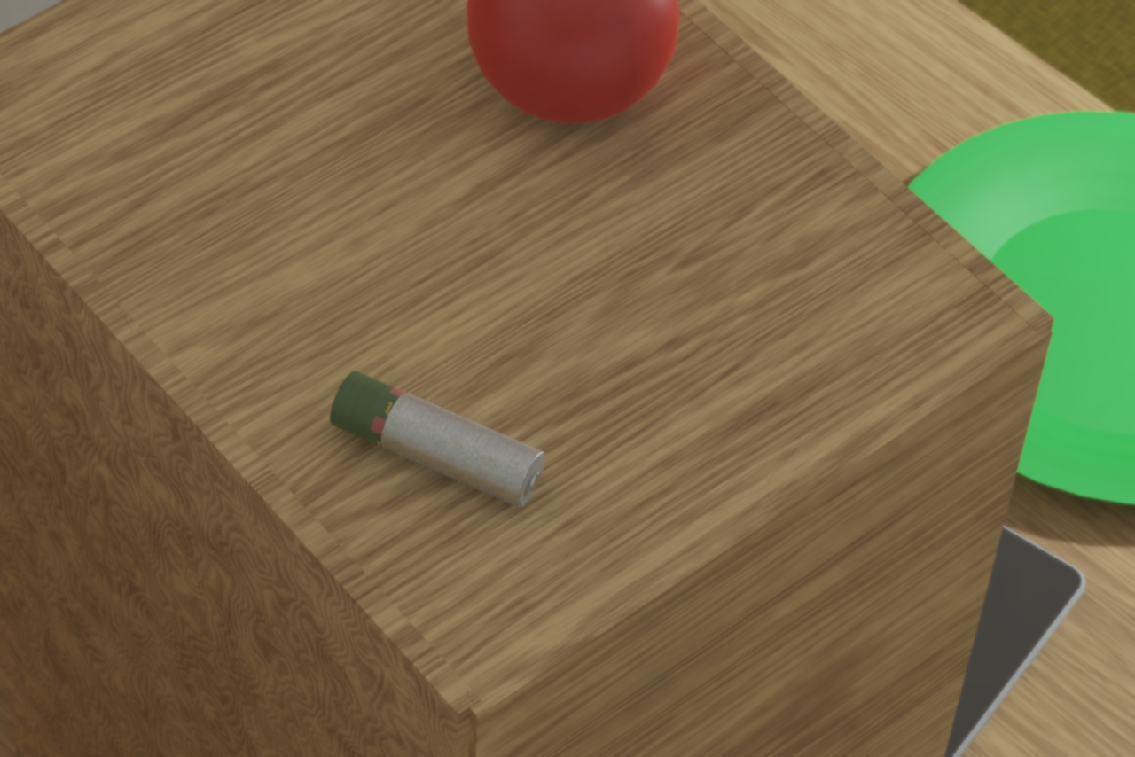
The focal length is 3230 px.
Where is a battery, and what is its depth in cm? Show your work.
Pixel: (437, 439)
Endpoints: (336, 394), (538, 483)
Span in the image = √((538 - 336)² + (483 - 394)²) = 221 px
Actual span ≈ 6.8 cm
Distance = focal length · actual span / span in the image = 3230 · 6.8 / 221 = 99.4 cm
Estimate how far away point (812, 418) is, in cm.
100.1
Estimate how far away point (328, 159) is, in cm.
105.8
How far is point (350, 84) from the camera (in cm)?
107.8
